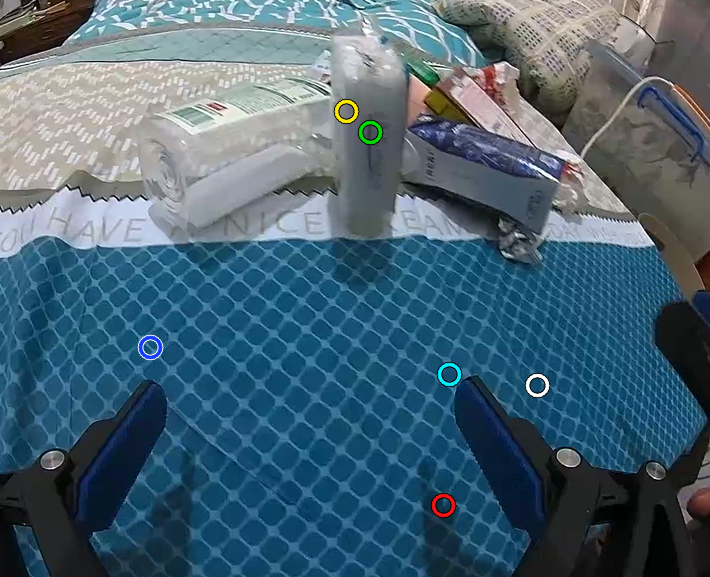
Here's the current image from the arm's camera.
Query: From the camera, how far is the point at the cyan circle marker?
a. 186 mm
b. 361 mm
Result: a.
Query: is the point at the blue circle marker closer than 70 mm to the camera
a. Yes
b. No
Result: b.
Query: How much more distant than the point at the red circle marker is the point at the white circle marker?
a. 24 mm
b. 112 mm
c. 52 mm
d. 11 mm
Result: c.
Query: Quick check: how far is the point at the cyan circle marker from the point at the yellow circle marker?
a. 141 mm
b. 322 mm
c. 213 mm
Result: a.
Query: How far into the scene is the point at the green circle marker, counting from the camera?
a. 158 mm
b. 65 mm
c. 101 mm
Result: a.
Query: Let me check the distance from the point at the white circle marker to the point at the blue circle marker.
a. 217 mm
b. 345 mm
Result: a.
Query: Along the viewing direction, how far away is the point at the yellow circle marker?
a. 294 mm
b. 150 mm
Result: b.
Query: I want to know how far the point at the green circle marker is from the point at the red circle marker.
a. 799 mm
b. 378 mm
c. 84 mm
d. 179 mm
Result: d.
